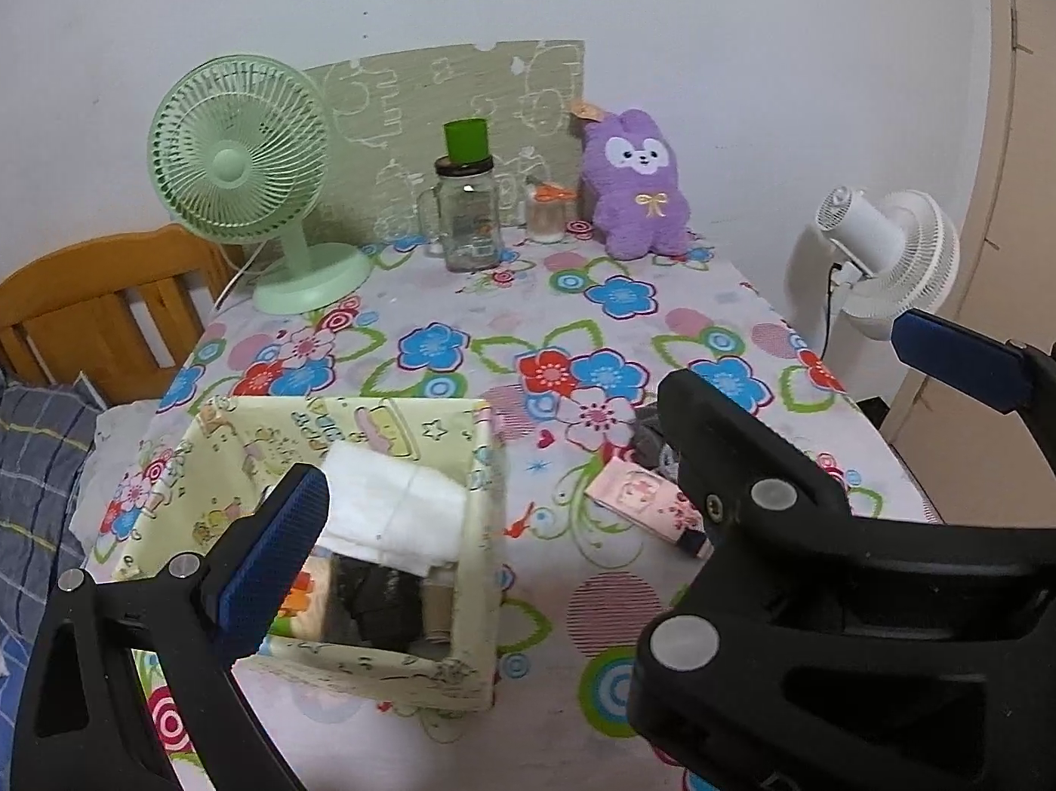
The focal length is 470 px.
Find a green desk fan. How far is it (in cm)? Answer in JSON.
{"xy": [245, 164], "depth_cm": 38.5}
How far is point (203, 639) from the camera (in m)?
0.049
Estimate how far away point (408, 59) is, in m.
0.548
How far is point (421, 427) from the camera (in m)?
0.261
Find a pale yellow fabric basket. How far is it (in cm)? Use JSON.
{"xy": [358, 437], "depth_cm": 27.0}
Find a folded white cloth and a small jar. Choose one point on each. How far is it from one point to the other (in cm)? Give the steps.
Folded white cloth: at (394, 504), depth: about 22.8 cm
Small jar: at (546, 213), depth: about 62.0 cm
Gap across the image: about 27.9 cm
Depth gap = 62.0 - 22.8 = 39.2 cm
Total distance = sqrt(gap across the image^2 + depth gap^2) = sqrt(27.9^2 + 39.2^2) = 48.1 cm
